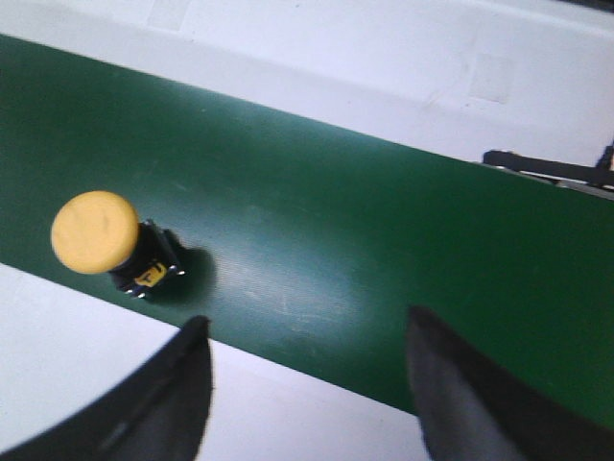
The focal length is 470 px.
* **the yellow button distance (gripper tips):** 132mm
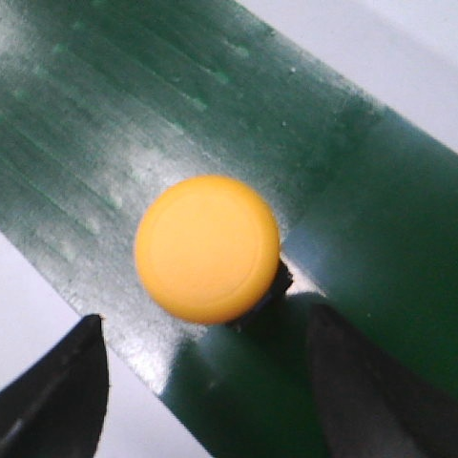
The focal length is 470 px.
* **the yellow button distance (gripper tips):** 28mm
